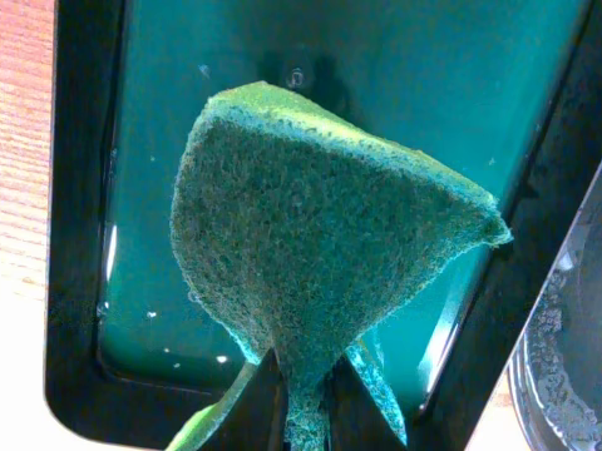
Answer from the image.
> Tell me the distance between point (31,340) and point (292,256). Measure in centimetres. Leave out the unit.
19.2
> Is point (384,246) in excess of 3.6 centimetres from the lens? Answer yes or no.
yes
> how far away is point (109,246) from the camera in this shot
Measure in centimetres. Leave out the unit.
18.4
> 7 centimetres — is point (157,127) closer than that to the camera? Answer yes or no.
no
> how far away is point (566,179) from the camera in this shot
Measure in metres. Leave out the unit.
0.155
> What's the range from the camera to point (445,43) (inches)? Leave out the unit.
6.3
